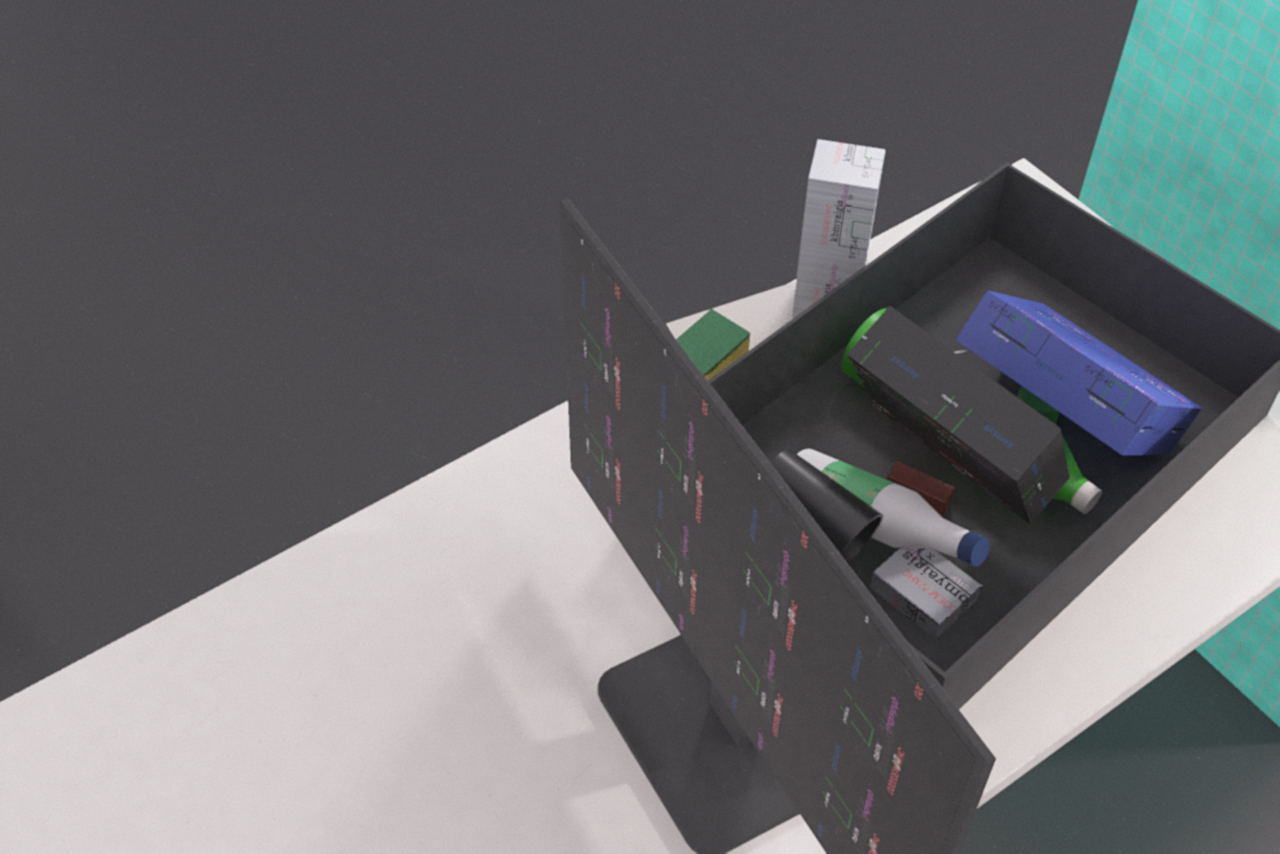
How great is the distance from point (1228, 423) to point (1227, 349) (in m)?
0.145

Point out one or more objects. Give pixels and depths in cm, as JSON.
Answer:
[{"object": "block", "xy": [923, 486], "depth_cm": 167.3}]

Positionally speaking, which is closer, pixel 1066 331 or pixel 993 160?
pixel 1066 331

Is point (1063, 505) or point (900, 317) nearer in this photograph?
point (900, 317)

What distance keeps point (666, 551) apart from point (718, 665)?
11.3 cm

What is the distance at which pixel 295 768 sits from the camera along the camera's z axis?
1.497 meters

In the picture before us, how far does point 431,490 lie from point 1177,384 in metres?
0.858

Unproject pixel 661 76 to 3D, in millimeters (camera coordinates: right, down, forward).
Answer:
(47, -760, 3417)

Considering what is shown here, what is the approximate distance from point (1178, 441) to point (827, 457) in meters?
0.404

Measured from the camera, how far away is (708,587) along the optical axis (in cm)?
137.1

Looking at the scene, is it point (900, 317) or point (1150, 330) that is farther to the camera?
point (1150, 330)

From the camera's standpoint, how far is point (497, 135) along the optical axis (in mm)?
3289

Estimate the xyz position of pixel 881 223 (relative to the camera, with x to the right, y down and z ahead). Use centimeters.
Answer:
(48.0, -40.4, 312.9)

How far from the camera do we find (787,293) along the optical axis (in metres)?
1.899

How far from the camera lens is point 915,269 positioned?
1855 millimetres

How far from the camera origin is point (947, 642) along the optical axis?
5.208 feet

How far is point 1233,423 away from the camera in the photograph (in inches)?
65.97

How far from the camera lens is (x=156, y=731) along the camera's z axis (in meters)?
1.520
